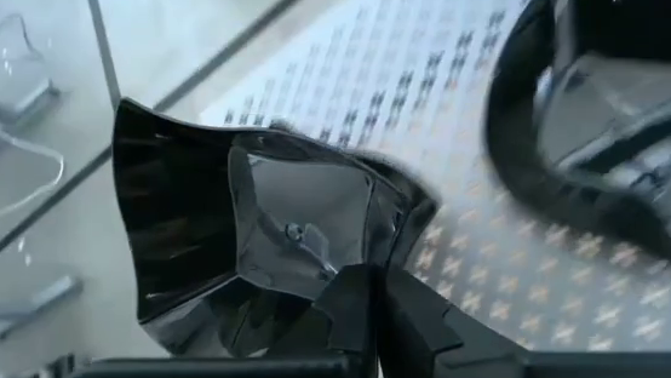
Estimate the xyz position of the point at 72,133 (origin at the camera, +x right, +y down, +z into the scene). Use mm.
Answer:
(-1371, -286, 2006)

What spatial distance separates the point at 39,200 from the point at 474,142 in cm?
233.6

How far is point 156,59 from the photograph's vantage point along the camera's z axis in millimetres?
1891

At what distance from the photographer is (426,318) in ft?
0.23

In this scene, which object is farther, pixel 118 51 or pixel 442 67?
pixel 118 51

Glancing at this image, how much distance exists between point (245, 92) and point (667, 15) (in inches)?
7.90

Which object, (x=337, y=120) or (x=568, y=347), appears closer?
(x=568, y=347)

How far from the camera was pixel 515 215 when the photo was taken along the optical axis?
0.16 m

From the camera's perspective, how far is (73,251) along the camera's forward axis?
1674 millimetres

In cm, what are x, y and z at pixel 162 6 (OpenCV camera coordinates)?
(-86.6, -91.3, 196.5)

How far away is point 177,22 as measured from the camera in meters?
1.89

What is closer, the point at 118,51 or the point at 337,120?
the point at 337,120

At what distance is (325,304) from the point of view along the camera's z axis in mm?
74

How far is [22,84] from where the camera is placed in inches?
89.31

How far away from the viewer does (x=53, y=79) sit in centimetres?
219.1

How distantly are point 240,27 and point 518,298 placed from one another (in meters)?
1.78

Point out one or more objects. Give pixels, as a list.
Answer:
- angular black plate [241, 223]

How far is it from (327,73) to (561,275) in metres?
0.15
